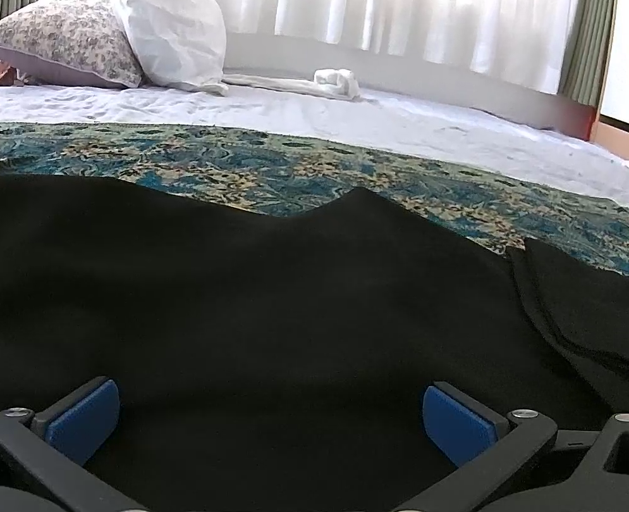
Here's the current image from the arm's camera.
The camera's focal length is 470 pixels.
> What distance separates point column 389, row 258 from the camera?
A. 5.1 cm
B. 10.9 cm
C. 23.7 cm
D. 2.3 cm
C. 23.7 cm
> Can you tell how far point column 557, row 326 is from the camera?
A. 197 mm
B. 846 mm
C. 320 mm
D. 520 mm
A. 197 mm
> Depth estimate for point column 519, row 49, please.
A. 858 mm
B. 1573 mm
B. 1573 mm
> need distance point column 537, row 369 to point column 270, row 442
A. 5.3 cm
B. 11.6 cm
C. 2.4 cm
B. 11.6 cm
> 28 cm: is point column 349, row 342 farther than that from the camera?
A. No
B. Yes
A. No
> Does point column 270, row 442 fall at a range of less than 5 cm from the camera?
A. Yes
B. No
B. No
